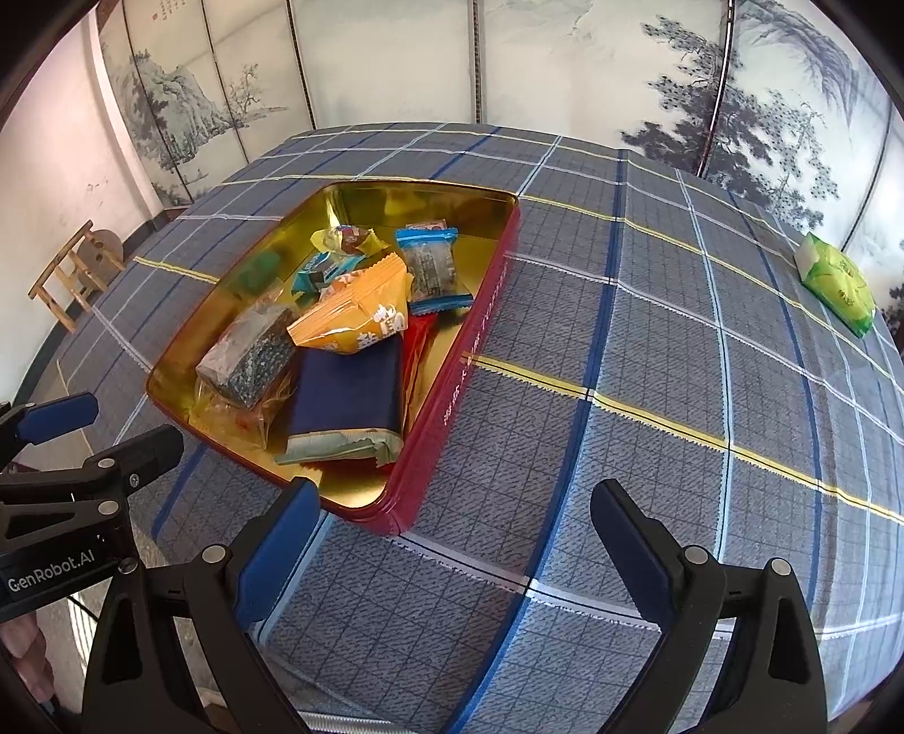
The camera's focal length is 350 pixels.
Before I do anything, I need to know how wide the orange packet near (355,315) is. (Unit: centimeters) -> 3.4
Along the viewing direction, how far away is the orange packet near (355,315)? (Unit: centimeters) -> 15.2
